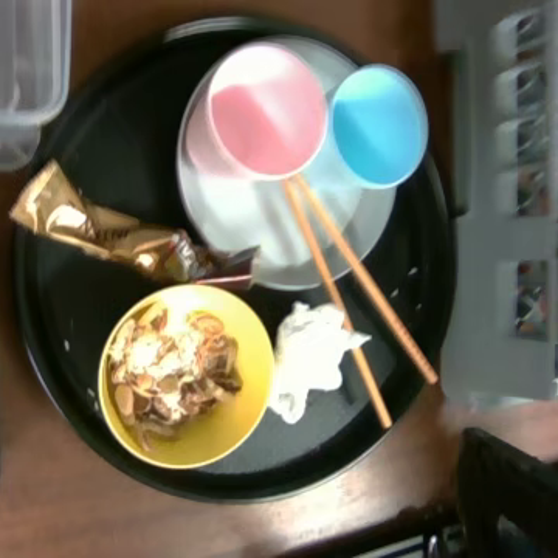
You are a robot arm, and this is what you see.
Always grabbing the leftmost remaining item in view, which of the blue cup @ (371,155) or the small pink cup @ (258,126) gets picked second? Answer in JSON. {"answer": "the blue cup"}
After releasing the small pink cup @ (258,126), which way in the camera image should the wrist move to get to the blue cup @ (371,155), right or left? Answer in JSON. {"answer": "right"}
